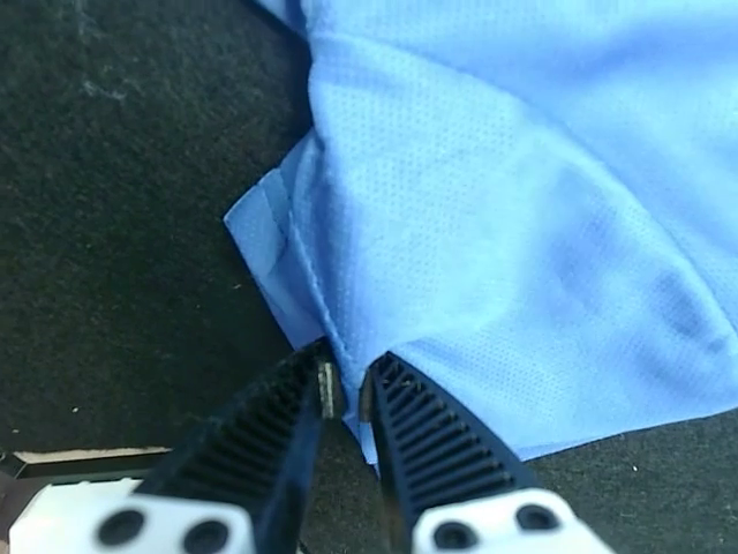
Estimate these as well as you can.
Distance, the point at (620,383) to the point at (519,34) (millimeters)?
95 millimeters

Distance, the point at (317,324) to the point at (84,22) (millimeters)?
84 millimeters

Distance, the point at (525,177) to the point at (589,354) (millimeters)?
53 millimeters

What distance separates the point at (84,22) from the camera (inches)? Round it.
4 inches

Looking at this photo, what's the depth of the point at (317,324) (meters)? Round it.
0.13 meters

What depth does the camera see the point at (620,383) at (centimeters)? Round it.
14 centimeters

